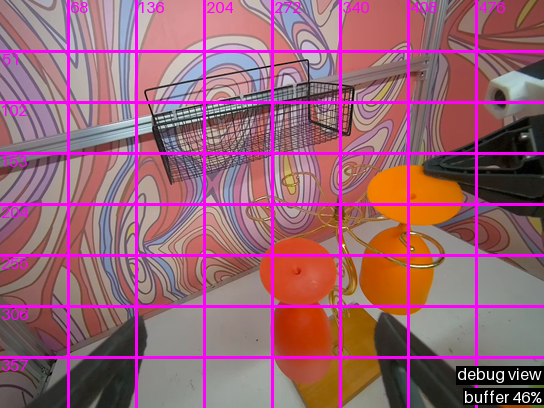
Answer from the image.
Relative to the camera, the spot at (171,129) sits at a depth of 49 centimetres.
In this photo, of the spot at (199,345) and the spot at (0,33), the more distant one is the spot at (199,345).
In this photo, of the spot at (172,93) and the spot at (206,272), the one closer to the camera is the spot at (172,93).
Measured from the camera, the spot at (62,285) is 50 centimetres away.
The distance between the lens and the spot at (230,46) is 50 centimetres.
